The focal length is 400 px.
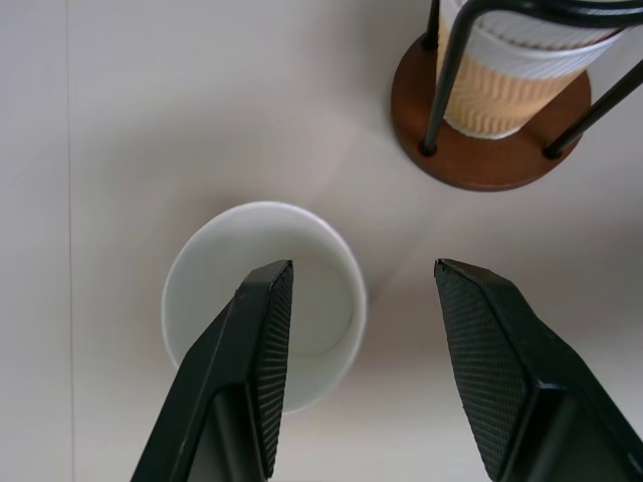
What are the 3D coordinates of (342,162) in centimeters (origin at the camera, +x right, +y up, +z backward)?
(1.1, 4.5, -22.0)

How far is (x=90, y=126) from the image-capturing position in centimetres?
24.4

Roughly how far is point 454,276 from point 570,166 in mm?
162

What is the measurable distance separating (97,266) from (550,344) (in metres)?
0.237

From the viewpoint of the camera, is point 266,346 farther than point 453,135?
No

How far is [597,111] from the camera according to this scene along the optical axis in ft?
0.523

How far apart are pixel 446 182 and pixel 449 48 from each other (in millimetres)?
88

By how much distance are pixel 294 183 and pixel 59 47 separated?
0.606 feet

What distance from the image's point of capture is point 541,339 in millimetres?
64

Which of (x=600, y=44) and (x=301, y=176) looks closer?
(x=600, y=44)

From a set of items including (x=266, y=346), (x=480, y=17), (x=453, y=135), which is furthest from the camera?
(x=453, y=135)

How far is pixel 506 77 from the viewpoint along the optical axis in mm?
146

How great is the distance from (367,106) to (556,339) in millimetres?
182

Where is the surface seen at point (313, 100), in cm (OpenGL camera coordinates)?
(-0.4, 8.2, -22.6)

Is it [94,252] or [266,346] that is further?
[94,252]

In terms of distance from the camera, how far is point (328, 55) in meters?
0.229

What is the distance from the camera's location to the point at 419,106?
0.213m

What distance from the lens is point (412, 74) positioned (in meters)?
0.216

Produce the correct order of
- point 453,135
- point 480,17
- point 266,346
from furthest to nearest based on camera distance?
1. point 453,135
2. point 480,17
3. point 266,346

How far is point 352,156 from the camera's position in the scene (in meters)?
0.220

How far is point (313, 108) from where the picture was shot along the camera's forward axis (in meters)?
0.226

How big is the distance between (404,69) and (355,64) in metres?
0.029

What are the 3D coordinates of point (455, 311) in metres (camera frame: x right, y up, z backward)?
(0.030, -0.015, -0.089)
